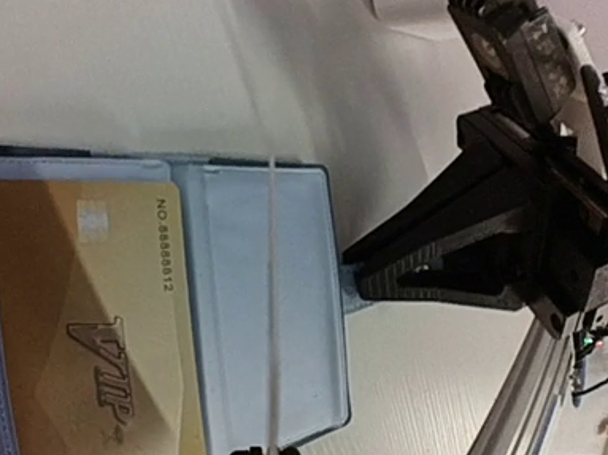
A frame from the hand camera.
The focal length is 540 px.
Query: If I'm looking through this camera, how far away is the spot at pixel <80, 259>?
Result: 12cm
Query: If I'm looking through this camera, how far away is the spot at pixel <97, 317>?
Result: 13cm
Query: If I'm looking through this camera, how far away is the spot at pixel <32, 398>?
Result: 11cm
